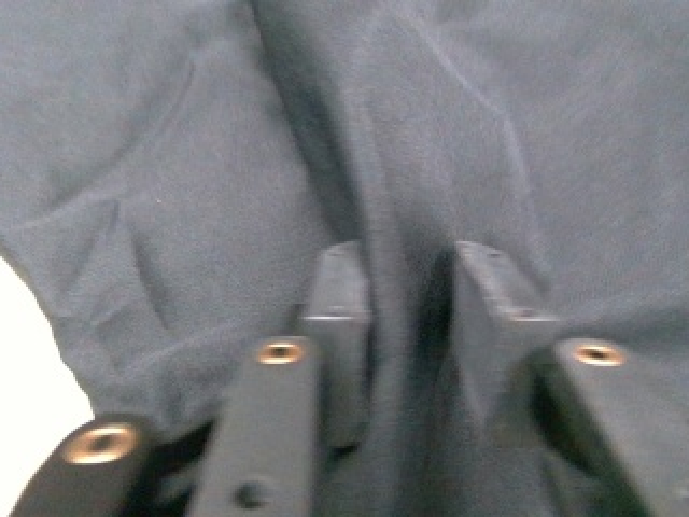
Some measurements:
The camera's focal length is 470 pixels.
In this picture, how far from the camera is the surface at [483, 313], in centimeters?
8.2 centimeters
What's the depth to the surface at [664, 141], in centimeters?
14.2 centimeters
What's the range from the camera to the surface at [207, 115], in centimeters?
15.0 centimeters
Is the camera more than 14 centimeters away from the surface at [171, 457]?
No
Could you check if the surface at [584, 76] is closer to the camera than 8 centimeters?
No
